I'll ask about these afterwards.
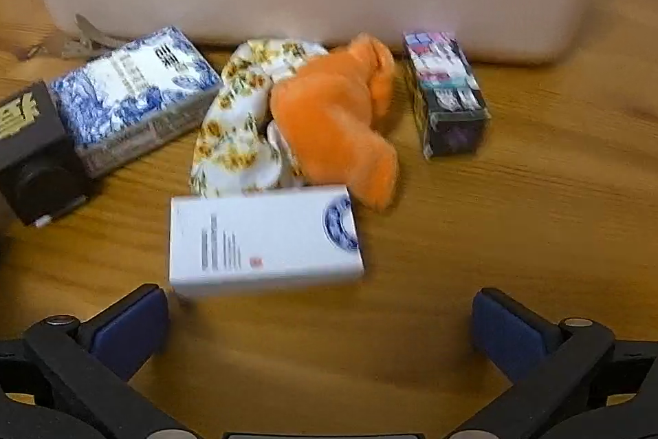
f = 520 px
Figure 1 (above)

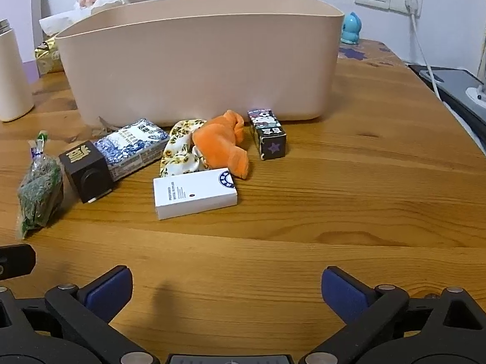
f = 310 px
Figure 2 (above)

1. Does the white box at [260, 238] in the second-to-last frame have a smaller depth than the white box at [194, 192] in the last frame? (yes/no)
yes
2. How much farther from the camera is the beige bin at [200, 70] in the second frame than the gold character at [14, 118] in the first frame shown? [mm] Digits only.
101
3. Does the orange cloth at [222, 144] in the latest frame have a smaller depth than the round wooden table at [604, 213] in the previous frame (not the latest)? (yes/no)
no
